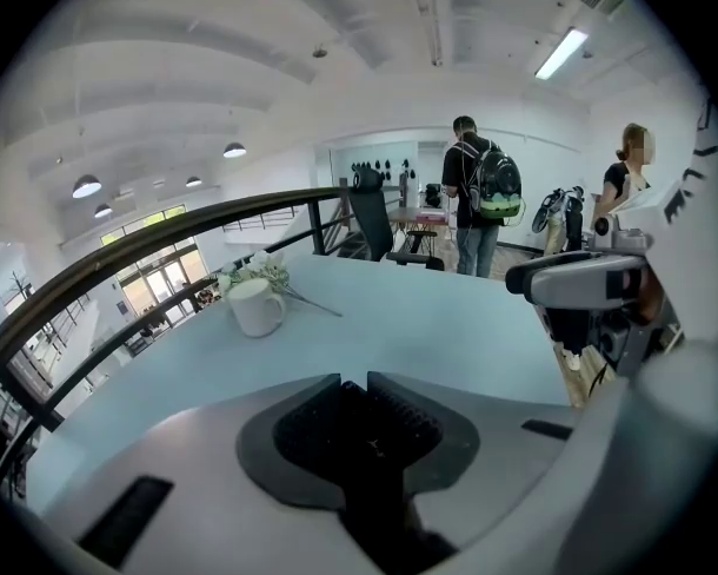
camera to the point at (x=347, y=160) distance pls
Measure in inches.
203.2
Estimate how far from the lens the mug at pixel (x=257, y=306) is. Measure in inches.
11.7
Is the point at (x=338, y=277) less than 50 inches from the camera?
Yep
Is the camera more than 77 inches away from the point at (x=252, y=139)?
Yep
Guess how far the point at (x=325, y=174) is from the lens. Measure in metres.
4.977
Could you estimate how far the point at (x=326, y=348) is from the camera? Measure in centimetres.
30.6
